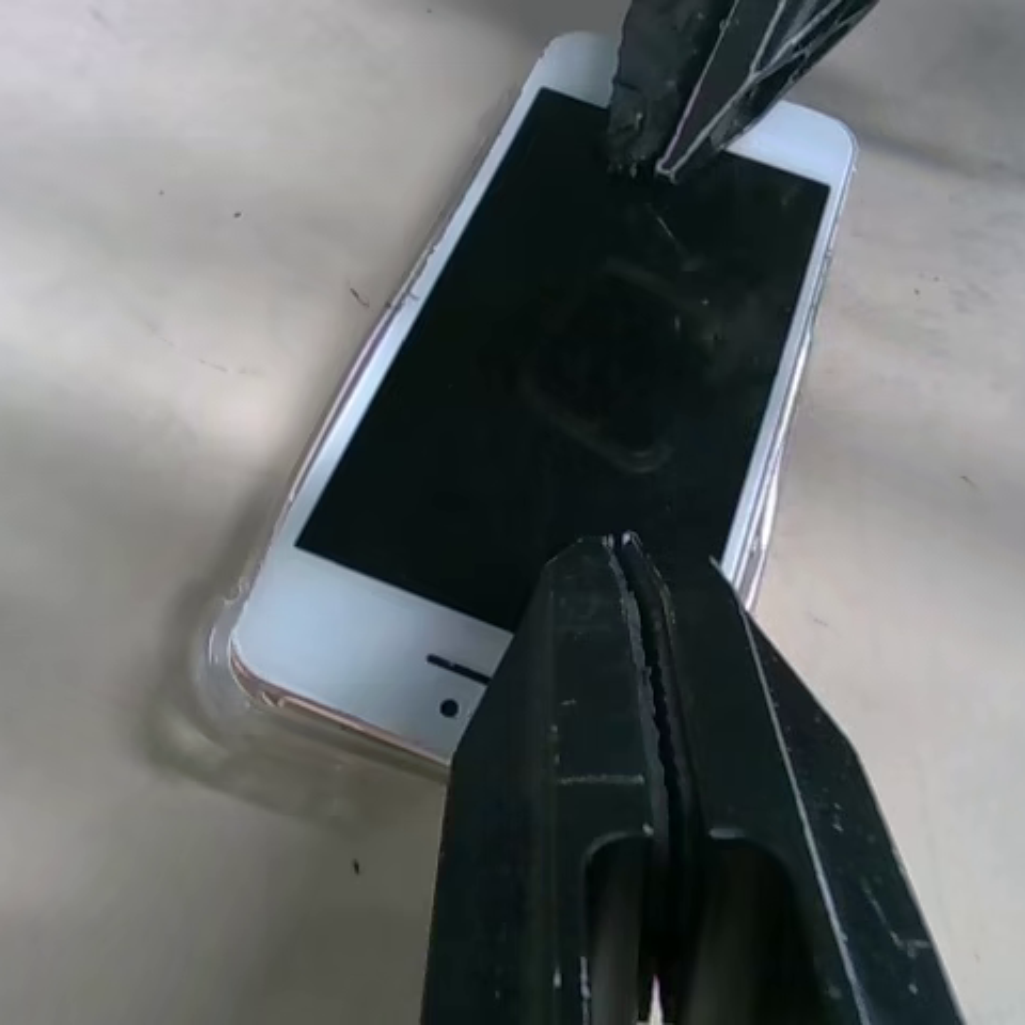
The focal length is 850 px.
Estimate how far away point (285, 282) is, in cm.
12.6
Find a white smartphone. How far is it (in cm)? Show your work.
Pixel: (579, 368)
Endpoints: (372, 337), (773, 502)
Size in pixels = sqrt((773 - 372)^2 + (502 - 337)^2) = 434 px
True size: about 6.2 cm
Distance = focal length * true size / size in pixels = 850 * 6.2 / 434 = 12.1 cm
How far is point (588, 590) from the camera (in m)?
0.08
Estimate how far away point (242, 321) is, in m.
0.12
